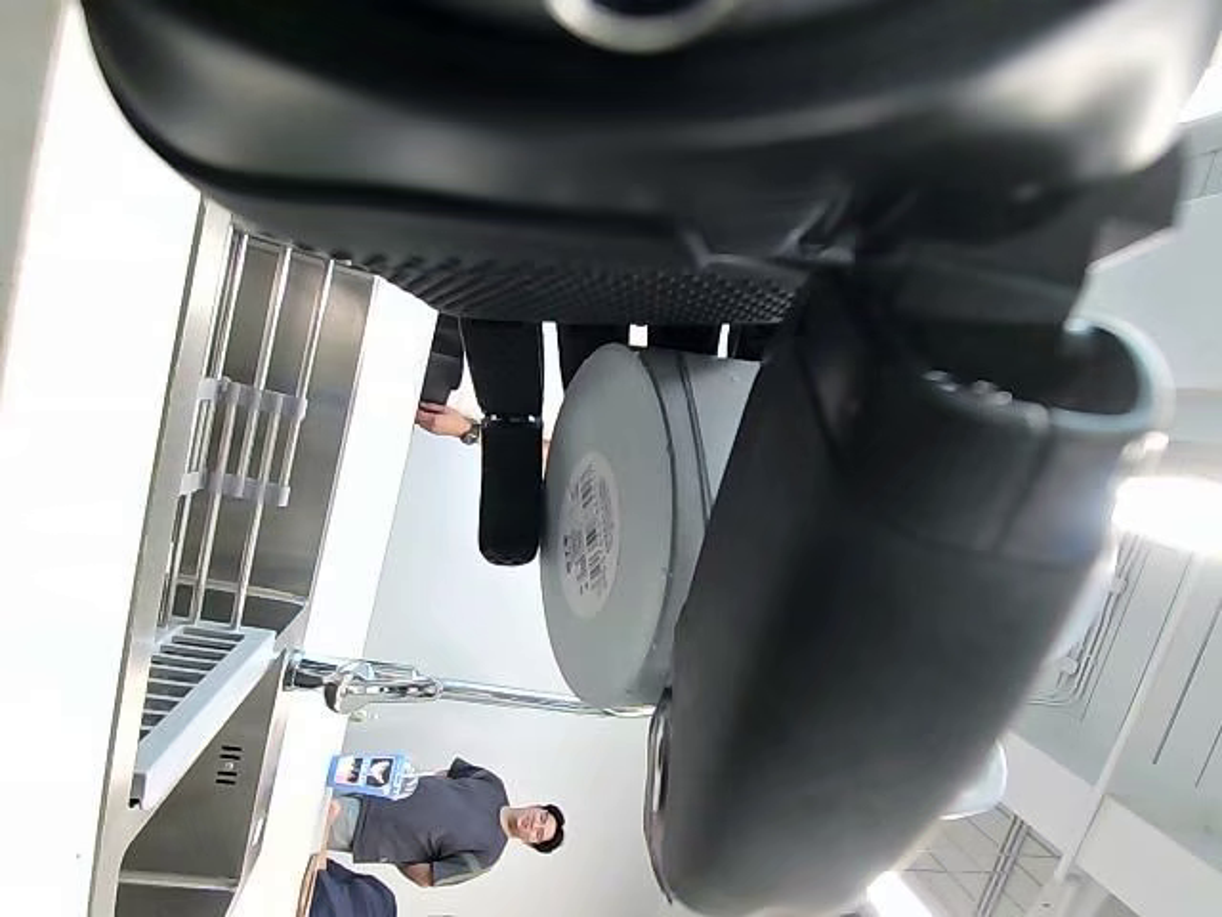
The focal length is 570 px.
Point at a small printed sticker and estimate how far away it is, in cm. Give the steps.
Location: (592, 497)
Edges: (589, 453), (589, 618)
Apparent size = 618 - 453 = 165 px
Actual size ≈ 3.1 cm
Distance from the camera = focal length · actual size / apparent size = 570 · 3.1 / 165 = 10.7 cm
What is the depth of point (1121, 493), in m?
0.04
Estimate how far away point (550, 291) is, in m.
0.08
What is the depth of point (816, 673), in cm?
5.2
